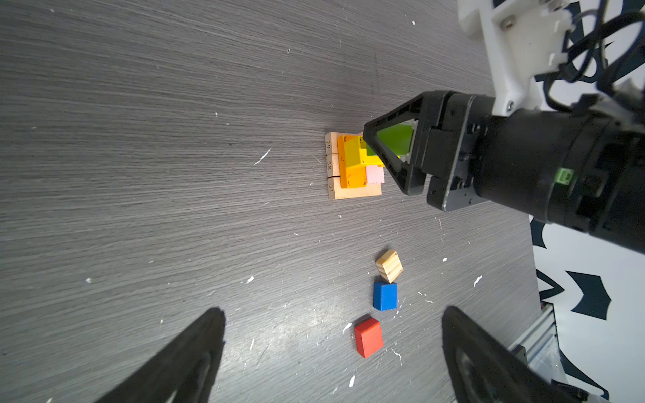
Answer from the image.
1. open gripper how much for the red square block near 368,333?
3.4 centimetres.
2. At what distance from the camera does the blue square block near 386,294 appear?
29.4 centimetres.
3. What's the distance between the red square block near 368,333 and the orange block near 352,175?
18.0 centimetres.
4. How far into the scene is the orange block near 352,175, counting from the camera?
26.3 centimetres.
